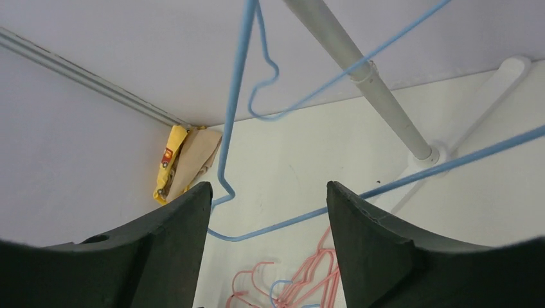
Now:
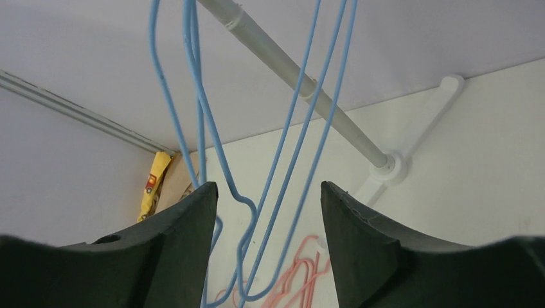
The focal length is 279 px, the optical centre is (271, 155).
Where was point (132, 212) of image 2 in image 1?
[148, 186]
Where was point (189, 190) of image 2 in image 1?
[205, 166]
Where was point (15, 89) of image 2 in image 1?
[27, 54]
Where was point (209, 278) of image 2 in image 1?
[226, 258]
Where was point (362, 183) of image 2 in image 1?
[399, 175]
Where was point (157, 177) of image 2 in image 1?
[173, 151]
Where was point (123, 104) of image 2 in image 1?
[139, 74]
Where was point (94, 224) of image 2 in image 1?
[110, 196]
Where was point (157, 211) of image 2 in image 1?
[173, 186]
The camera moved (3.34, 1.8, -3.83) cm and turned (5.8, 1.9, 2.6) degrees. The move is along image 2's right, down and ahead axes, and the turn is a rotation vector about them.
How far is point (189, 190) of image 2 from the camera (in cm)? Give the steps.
In image 1: (205, 166)
Lens distortion: small
With the camera's turn undone = (205, 166) rotated by (-5.8, -1.9, -2.6) degrees = (196, 198)
Disparity in y = 198 − 190 = 8 px, too small to triangulate
Depth ≈ 85.5 cm
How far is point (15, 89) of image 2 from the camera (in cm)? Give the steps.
In image 1: (27, 54)
Lens distortion: small
With the camera's turn undone = (27, 54) rotated by (-5.8, -1.9, -2.6) degrees = (14, 94)
Disparity in y = 94 − 89 = 5 px, too small to triangulate
Depth ≈ 68.3 cm
